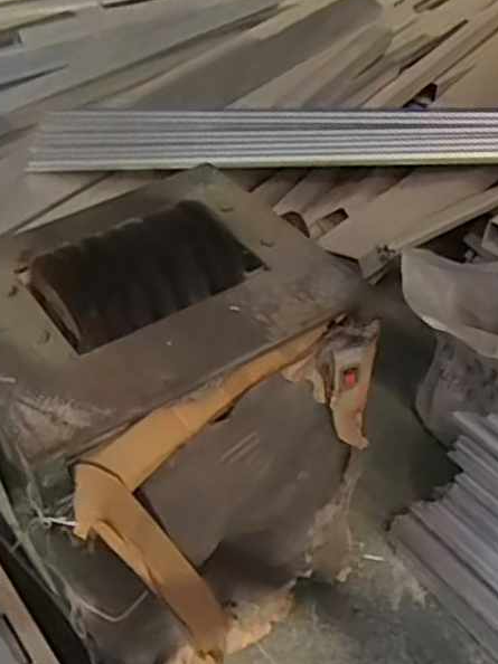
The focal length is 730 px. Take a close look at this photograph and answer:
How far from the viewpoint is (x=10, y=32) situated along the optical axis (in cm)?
258.6

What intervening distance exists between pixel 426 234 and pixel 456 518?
102.6cm

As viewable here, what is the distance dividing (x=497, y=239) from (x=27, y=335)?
1047 millimetres

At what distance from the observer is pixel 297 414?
1125 mm

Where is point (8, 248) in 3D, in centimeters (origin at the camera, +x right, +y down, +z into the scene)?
(-38.6, -13.4, 115.3)

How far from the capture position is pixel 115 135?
2005mm

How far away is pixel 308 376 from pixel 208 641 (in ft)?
1.41

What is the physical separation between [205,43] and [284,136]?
0.86m

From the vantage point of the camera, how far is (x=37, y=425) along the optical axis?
921 mm

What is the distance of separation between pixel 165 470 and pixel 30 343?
0.26 m

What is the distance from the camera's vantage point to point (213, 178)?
1301mm

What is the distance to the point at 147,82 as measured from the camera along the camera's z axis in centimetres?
277.3

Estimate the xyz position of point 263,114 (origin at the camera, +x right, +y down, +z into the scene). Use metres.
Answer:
(0.039, -0.604, 2.030)

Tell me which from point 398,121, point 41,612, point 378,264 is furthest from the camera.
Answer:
point 398,121

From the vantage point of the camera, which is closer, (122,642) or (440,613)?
(122,642)

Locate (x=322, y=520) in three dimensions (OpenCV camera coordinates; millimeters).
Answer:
(143, 366, 1416)

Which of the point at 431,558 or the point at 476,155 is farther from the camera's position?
the point at 476,155

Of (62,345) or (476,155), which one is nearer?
(62,345)

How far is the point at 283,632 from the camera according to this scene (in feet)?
4.80

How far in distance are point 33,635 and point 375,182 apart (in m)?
1.44

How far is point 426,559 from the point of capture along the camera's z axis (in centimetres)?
151.9

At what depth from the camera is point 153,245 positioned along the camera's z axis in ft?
3.51

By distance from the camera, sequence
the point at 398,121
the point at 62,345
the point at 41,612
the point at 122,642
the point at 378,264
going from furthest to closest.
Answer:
1. the point at 398,121
2. the point at 378,264
3. the point at 41,612
4. the point at 122,642
5. the point at 62,345
